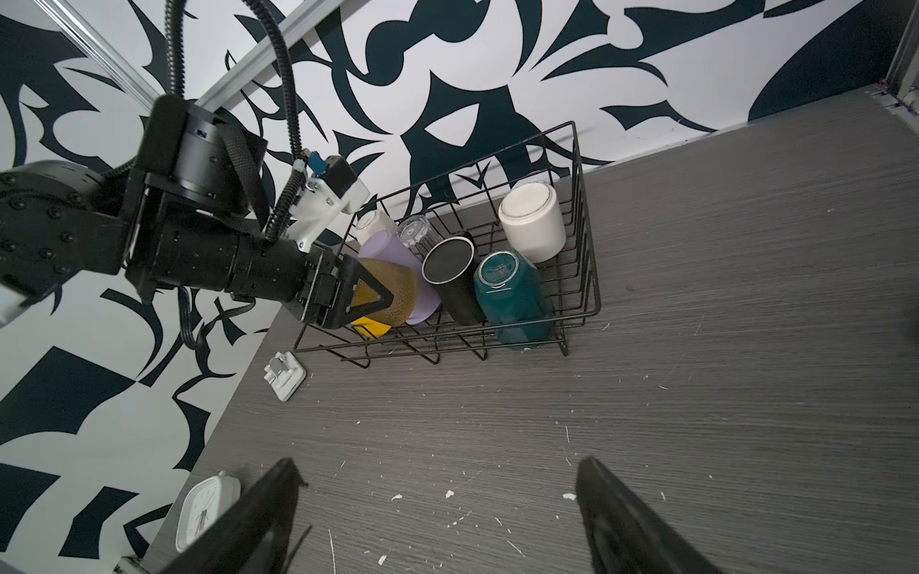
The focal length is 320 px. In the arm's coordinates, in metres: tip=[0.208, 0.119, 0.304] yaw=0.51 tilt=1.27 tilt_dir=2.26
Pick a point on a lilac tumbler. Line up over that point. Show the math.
Lilac tumbler: pixel (383, 246)
Spot straight below the gripper: (604, 564)
Offset right in the image ≈ -0.157 m
Offset up in the image ≈ 0.324 m
Image right, in the arm's axes = (cos(yaw), sin(yaw)) = (cos(0.51), sin(0.51)) = (0.873, 0.488)
Image up, in the arm's axes = (-sin(yaw), cos(yaw)) = (-0.488, 0.873)
Move = offset right · image right + offset up · image up = -0.157 · (0.873, 0.488) + 0.324 · (-0.488, 0.873) = (-0.295, 0.206) m
New position = tip + move = (0.208, 0.119) + (-0.295, 0.206) = (-0.087, 0.325) m
Length of the move = √((-0.295)² + 0.206²) = 0.360 m
Lined up before the move (within 0.02 m)? 0.360 ≥ 0.02, so no
